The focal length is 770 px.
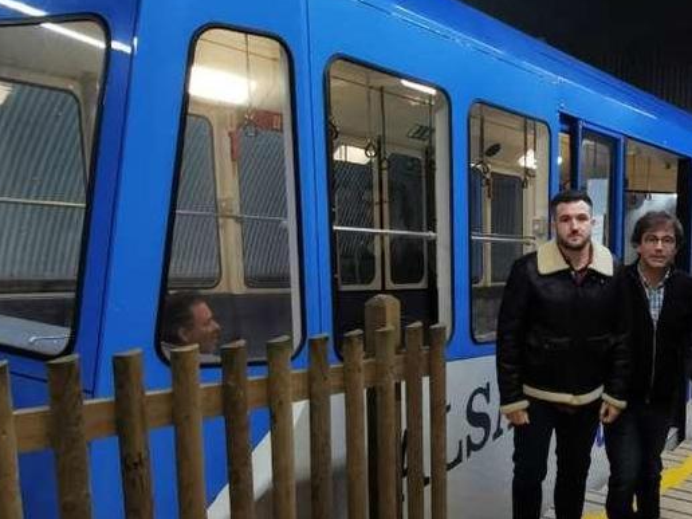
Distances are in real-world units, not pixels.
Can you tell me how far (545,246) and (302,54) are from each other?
1.25m

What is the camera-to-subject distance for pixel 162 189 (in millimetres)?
2142

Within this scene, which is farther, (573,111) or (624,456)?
(573,111)

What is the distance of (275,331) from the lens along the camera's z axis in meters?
3.95

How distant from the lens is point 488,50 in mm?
3458

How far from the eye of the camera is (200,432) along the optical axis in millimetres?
1847

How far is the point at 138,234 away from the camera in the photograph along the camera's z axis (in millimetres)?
2086

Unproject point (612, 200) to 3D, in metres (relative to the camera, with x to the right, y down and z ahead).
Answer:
(1.59, -0.35, 4.65)

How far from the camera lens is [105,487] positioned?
201 centimetres

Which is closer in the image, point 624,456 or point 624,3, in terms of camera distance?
point 624,456

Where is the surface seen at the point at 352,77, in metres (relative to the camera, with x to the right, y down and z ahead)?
(0.02, -0.71, 3.04)

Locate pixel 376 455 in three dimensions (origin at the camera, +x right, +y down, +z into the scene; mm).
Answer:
(98, 641, 2522)

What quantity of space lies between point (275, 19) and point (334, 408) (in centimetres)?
129

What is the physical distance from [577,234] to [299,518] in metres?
1.45

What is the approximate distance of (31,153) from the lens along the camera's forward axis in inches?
145

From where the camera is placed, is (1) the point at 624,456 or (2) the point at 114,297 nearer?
(2) the point at 114,297

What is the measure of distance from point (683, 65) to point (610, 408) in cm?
984

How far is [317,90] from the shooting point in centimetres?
247

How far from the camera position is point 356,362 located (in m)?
2.30

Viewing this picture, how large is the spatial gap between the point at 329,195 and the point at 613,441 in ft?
5.72

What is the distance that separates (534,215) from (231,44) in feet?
6.40

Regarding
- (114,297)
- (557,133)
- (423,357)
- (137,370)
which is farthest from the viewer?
(557,133)

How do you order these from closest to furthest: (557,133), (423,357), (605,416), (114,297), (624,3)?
(114,297) → (423,357) → (605,416) → (557,133) → (624,3)
